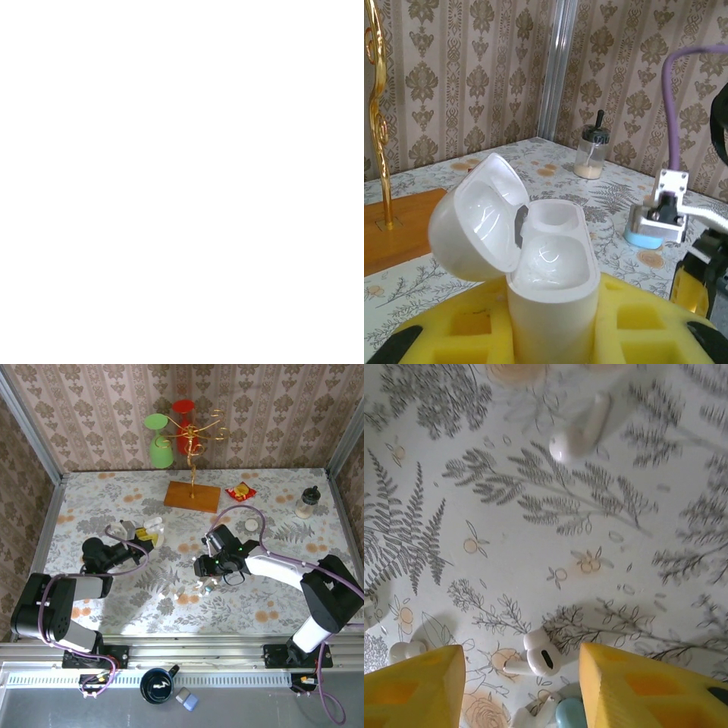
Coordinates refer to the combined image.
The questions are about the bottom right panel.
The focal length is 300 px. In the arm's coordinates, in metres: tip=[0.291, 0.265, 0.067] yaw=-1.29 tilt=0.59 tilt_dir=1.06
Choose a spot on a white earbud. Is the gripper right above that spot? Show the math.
White earbud: pixel (539, 656)
Where the gripper would land: (568, 616)
Error right in the picture ≈ -0.011 m
Error up in the picture ≈ -0.018 m
Picture right, in the arm's axes = (cos(yaw), sin(yaw)) = (cos(-1.29), sin(-1.29)) = (0.277, -0.961)
Picture up, in the arm's axes = (-sin(yaw), cos(yaw)) = (0.961, 0.277)
Move = error right × picture right + error up × picture up = -0.011 × (0.277, -0.961) + (-0.018) × (0.961, 0.277) = (-0.020, 0.006) m
Target = tip + move = (0.291, 0.265) + (-0.020, 0.006) = (0.271, 0.271) m
Distance to move = √((-0.020)² + 0.006²) = 0.021 m
Lined up (within 0.02 m)? 0.021 ≥ 0.02, so no
